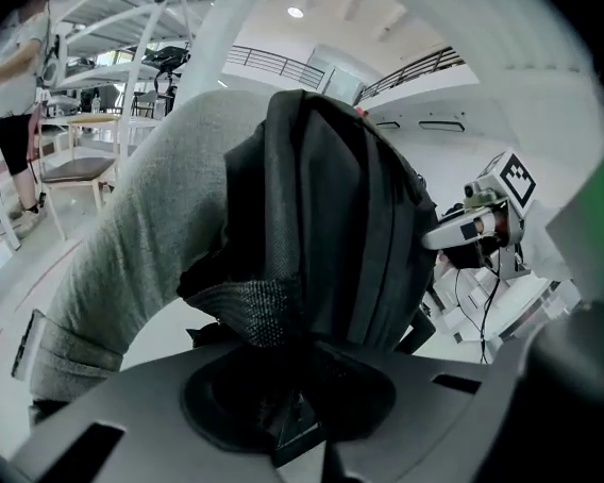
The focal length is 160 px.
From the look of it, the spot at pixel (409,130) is 11.9 ft from the camera.
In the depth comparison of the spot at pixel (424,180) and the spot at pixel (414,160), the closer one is the spot at pixel (424,180).
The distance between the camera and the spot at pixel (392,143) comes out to 13.9 ft.
